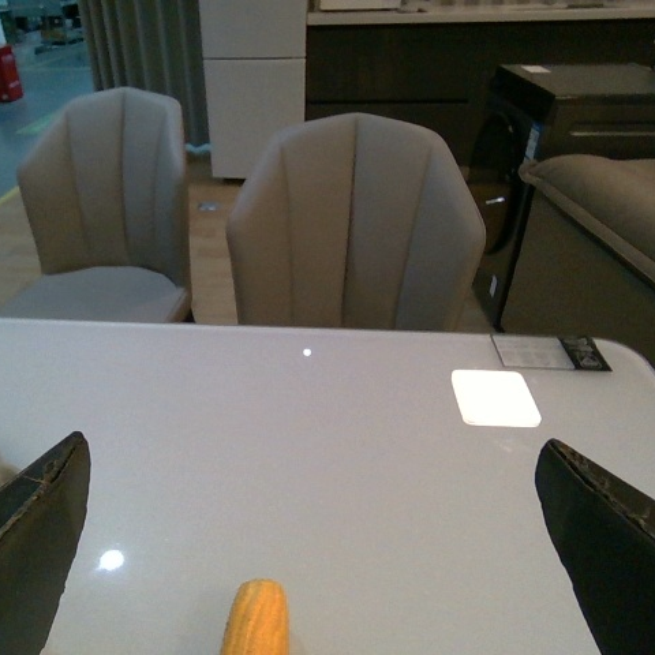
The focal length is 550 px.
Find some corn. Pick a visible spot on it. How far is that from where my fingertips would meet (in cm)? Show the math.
Where the fingertips would meet: pixel (310, 456), depth ≈ 10.0 cm
Corn: pixel (255, 618), depth ≈ 36.7 cm
Forward = object depth - fingertip depth = 36.7 - 10.0 = 26.7 cm
Right of the fingertips ≈ -1.6 cm
Down from the fingertips ≈ 17.1 cm
Total distance = √(forward² + right² + down²) = √(26.7² + (-1.6)² + 17.1²) = 31.7 cm
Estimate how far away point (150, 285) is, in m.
1.506
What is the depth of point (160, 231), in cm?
143.4
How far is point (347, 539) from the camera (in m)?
0.493
